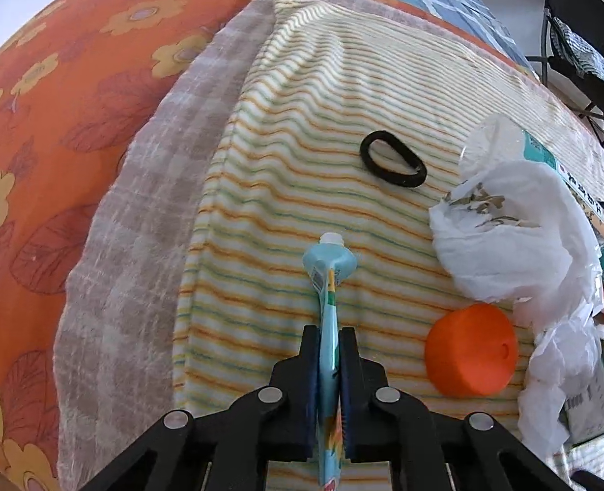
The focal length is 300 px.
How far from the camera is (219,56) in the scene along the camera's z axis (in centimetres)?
19.1

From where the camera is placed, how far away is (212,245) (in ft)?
0.412

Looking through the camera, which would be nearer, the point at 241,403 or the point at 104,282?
the point at 241,403

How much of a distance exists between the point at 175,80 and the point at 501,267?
236 millimetres

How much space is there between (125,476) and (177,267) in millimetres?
93

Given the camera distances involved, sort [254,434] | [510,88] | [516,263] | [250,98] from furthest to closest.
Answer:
[510,88], [250,98], [516,263], [254,434]

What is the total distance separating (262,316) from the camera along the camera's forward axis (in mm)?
121

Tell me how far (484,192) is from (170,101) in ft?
0.636

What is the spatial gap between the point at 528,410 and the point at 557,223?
0.321 ft

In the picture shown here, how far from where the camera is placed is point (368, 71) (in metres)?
0.203

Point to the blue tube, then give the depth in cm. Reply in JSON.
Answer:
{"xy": [330, 303], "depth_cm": 11.1}

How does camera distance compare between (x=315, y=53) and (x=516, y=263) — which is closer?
(x=516, y=263)

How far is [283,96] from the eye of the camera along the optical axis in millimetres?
169

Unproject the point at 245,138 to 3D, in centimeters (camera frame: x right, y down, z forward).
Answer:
(-3.0, -5.6, 15.0)

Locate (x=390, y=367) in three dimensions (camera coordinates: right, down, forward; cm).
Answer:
(3.9, 5.4, 12.3)

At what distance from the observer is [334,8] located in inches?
9.53

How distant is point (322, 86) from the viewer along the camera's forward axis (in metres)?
0.181

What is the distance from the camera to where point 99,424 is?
0.308 feet
